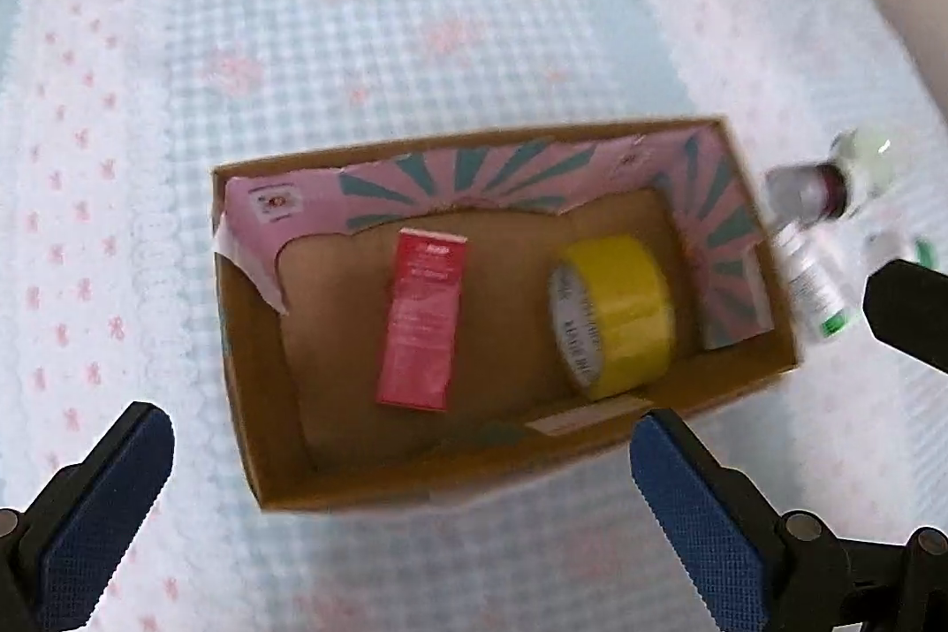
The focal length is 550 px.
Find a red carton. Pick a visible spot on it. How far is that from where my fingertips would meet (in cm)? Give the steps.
Where the fingertips would meet: pixel (400, 410), depth ≈ 13.1 cm
Red carton: pixel (422, 321), depth ≈ 33.5 cm
Forward = object depth - fingertip depth = 33.5 - 13.1 = 20.4 cm
Right of the fingertips ≈ 1.4 cm
Down from the fingertips ≈ -0.2 cm
Straight-line distance = √(forward² + right² + down²) = √(20.4² + 1.4² + (-0.2)²) = 20.4 cm
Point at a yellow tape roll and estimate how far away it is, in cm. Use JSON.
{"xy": [617, 316], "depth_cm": 27.8}
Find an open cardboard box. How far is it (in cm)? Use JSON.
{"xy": [749, 369], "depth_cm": 28.9}
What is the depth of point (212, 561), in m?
0.314
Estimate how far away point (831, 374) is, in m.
0.387
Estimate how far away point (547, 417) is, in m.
0.315
